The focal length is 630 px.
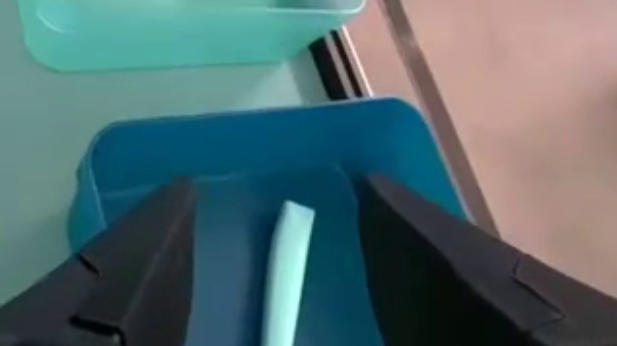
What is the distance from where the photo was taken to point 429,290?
85 millimetres

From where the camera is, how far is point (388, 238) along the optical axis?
97mm

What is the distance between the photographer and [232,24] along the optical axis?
0.329 metres

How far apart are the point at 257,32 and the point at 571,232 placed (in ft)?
5.864

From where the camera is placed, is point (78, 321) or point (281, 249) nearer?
point (78, 321)

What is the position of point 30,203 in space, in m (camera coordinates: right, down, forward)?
(-0.128, 0.014, 0.281)

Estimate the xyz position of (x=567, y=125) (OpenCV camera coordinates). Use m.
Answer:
(0.835, -0.162, 2.183)

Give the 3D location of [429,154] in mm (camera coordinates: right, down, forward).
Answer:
(63, -11, 351)

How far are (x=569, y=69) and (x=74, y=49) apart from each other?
7.608 ft

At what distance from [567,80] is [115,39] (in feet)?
7.365

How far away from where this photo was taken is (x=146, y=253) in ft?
0.245

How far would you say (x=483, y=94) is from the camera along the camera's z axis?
79.36 inches

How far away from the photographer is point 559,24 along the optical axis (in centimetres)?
246.3

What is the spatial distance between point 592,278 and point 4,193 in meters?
1.885

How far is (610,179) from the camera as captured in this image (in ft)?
7.111

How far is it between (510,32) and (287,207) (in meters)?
2.112

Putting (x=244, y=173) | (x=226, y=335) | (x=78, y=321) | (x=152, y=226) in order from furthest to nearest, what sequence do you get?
1. (x=244, y=173)
2. (x=226, y=335)
3. (x=152, y=226)
4. (x=78, y=321)

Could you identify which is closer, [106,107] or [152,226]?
[152,226]

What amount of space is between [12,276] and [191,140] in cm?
9.7

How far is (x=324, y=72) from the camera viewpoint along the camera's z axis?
16.07 inches

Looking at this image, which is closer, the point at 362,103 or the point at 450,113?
the point at 362,103

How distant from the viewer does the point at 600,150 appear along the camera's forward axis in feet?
7.256

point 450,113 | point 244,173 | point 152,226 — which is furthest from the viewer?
point 450,113
